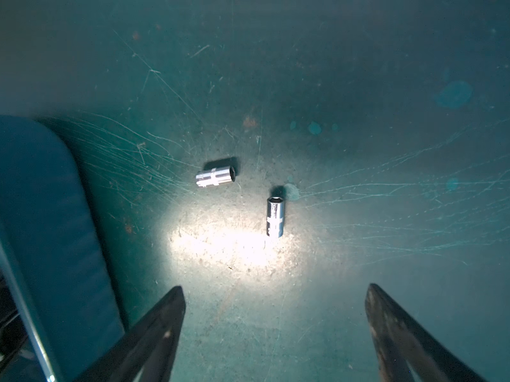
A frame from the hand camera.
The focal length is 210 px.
Question: sideways and vertical correction to aim the gripper at the box at (47, 215), in cm?
Answer: Left 14.7 cm and up 0.8 cm

Question: By how much should the gripper move forward to bring its tips level with the box at (47, 215), in cm?
Answer: 5.4 cm

